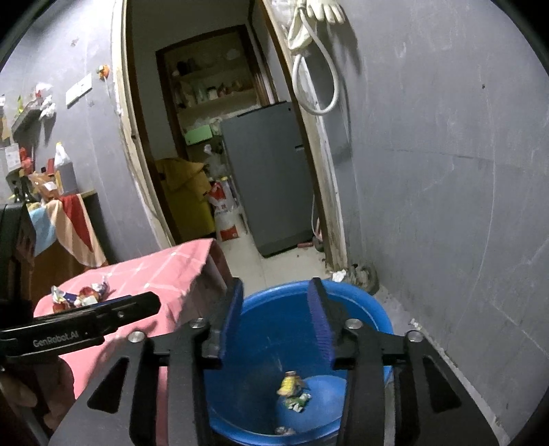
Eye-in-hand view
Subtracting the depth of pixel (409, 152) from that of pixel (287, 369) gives -2.6 inches.
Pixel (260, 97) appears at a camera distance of 67.5 inches.
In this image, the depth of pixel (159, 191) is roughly 31.9 inches.
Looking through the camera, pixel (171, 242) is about 32.3 inches away.
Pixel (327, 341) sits 2.9 inches from the camera.
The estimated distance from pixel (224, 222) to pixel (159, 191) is 35.8 inches.
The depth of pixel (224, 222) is 67.3 inches.
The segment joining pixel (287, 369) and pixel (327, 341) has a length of 16.1 inches.
